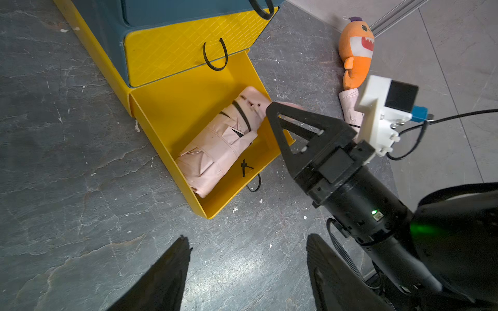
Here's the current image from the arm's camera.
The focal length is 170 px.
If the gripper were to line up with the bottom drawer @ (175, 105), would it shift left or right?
left
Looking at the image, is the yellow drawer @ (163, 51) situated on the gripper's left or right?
left
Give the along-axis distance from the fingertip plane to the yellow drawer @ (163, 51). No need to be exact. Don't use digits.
eleven centimetres
